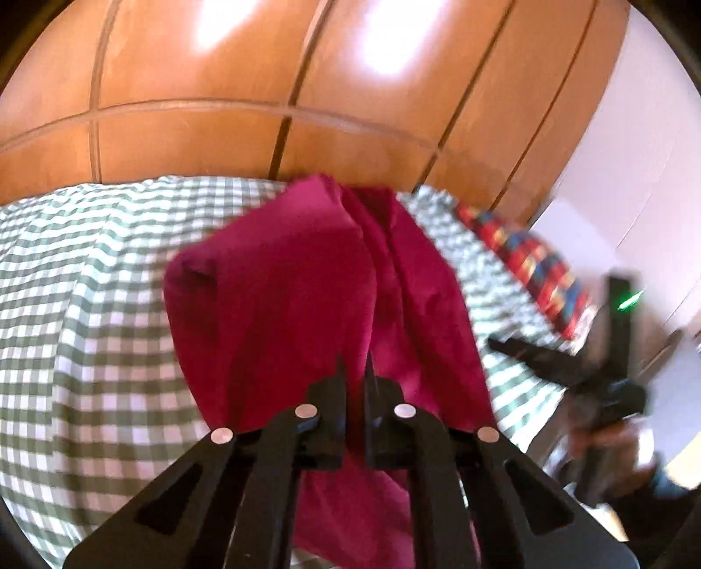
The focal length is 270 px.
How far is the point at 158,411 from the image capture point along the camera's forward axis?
14.7 centimetres

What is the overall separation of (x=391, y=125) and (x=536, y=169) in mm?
750

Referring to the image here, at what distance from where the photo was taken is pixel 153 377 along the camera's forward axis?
6.41 inches

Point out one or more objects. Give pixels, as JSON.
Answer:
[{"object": "crimson garment", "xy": [306, 280]}]

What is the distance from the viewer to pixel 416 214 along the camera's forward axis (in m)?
0.534

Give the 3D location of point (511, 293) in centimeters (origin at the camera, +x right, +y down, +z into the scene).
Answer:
(31.8, 0.4, 46.3)

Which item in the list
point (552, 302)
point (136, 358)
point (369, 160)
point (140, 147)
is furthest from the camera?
point (369, 160)

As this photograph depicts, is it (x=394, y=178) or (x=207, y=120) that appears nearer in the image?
(x=207, y=120)

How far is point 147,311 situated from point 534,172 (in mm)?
1260

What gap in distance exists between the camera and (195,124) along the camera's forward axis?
0.361m

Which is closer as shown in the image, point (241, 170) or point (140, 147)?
point (140, 147)

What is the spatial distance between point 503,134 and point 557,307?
1.889ft

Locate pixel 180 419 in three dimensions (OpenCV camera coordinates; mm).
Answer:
(-125, 94, 152)

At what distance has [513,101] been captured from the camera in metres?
0.550

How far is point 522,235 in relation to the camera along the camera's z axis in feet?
1.856

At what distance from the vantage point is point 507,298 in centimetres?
43.6

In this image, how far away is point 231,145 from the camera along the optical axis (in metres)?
0.427

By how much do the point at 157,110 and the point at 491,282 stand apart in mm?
699
